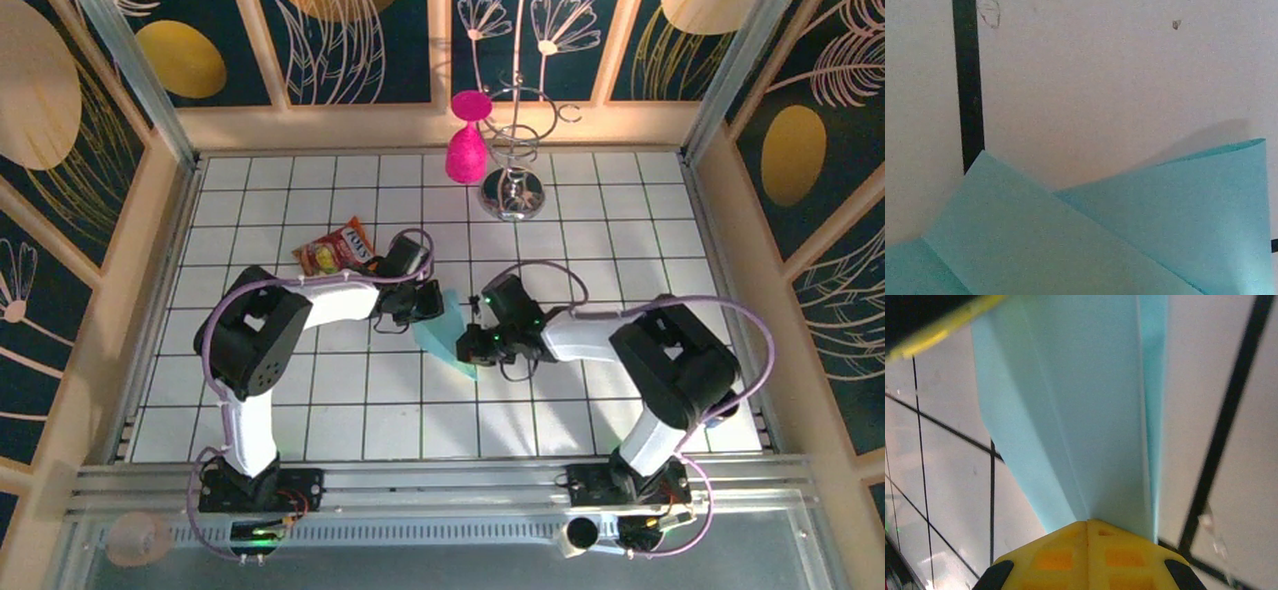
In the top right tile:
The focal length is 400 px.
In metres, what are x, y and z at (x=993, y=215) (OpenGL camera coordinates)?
(-0.016, -0.013, -0.074)

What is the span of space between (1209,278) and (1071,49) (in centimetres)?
6.4

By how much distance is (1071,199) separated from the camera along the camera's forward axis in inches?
3.22

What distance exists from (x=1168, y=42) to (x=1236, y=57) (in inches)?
0.79

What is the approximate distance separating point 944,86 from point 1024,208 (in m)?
0.026

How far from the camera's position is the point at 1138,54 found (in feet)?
0.280

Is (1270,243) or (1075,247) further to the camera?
(1270,243)

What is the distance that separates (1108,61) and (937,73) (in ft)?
0.108

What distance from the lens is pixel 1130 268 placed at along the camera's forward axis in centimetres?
8.5

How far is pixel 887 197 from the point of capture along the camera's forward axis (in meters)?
0.070

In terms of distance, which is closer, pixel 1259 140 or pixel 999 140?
pixel 999 140

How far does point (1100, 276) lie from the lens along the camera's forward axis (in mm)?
82

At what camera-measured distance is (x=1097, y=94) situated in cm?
8.3

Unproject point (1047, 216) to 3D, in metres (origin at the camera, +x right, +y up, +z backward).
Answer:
(-0.006, -0.013, -0.078)

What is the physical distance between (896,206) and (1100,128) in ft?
0.133

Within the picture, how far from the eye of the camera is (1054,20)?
3.09 inches

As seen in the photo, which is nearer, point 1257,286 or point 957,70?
point 957,70

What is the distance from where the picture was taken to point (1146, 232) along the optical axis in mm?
89

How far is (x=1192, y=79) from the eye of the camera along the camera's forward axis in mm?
91

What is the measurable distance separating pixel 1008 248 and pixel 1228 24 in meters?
0.071

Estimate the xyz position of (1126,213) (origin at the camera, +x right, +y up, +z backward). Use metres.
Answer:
(0.010, -0.015, -0.087)
